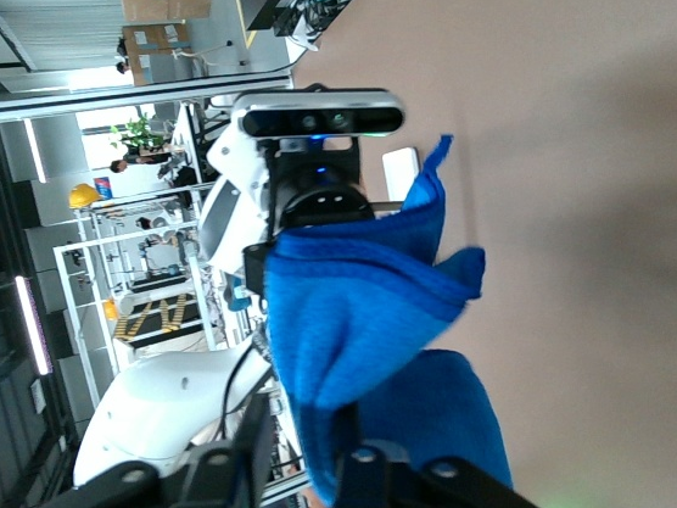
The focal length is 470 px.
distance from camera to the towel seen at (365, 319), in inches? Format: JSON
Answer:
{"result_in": 5.7}
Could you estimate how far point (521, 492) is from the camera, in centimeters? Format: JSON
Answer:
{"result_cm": 76.1}
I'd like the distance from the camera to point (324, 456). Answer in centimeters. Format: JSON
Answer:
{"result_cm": 14.3}
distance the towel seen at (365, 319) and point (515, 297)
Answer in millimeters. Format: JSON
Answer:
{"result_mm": 593}
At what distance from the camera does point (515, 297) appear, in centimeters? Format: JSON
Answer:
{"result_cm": 68.2}
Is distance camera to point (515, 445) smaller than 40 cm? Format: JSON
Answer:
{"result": false}
